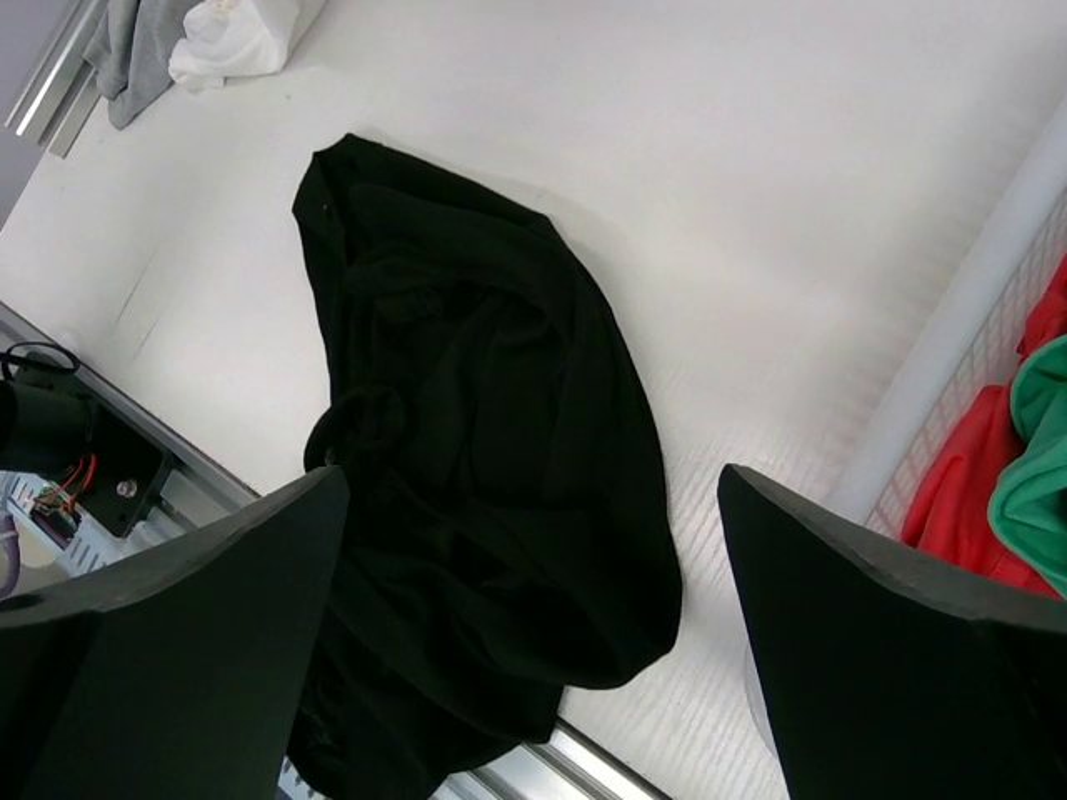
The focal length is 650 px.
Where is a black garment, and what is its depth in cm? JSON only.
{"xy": [509, 574], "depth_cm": 32.1}
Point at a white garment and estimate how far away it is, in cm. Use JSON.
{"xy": [235, 37], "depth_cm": 50.4}
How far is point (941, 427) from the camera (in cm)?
23.4
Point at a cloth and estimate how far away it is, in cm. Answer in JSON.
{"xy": [139, 32], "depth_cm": 54.3}
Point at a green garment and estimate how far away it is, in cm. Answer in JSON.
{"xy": [1027, 504], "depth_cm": 21.1}
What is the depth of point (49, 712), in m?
0.062
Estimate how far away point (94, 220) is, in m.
0.557
